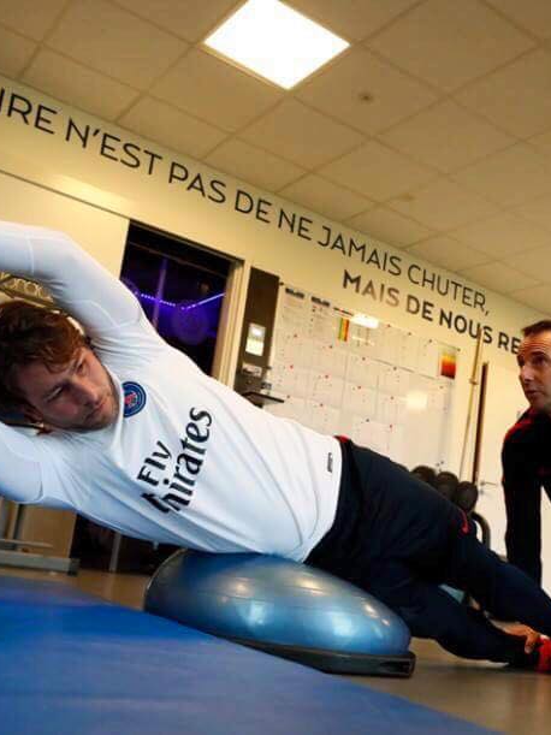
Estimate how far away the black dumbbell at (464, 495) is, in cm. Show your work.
Edges: (465, 480), (466, 512)
Actual span ≈ 20.4 cm
Span in pixels = sqrt((466 - 465)^2 + (512 - 480)^2) = 32 px
Focal length ≈ 730 px
Distance = focal length * actual span / span in pixels = 730 * 20.4 / 32 = 465.4 cm
